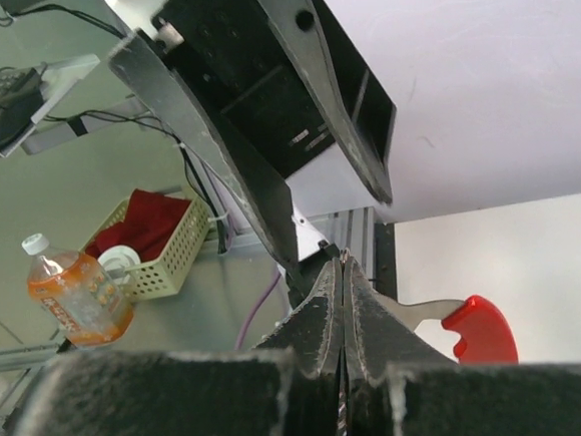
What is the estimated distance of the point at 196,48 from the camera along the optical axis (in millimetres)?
206

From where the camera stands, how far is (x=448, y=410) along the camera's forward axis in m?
0.03

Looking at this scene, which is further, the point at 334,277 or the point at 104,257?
the point at 104,257

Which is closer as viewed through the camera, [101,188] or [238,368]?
[238,368]

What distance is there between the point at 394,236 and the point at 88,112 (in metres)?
0.54

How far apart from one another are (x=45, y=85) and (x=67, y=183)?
604 millimetres

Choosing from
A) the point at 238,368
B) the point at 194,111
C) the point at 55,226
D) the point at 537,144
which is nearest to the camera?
the point at 238,368

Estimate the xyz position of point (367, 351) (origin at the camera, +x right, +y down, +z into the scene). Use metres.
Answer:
(0.014, 0.024, 0.075)

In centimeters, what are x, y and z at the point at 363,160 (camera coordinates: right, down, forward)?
(2.7, -2.1, 15.9)

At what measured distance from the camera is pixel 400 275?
65.4cm

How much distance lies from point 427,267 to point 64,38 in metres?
0.70

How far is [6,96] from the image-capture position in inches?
22.03

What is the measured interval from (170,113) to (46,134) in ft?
2.10

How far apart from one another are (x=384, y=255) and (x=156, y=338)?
1.276 feet

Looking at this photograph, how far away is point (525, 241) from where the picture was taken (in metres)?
0.62

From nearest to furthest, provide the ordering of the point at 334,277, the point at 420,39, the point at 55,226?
the point at 334,277
the point at 420,39
the point at 55,226

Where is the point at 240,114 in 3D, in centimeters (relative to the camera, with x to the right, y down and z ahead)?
(-2.4, -5.1, 22.1)

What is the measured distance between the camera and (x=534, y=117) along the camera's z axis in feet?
2.20

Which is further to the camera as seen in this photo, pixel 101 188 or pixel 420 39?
pixel 101 188

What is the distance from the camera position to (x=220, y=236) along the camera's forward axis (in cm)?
86.6

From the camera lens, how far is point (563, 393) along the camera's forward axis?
1.15 inches

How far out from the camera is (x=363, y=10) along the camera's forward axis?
0.64 meters

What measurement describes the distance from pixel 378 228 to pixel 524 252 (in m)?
0.26
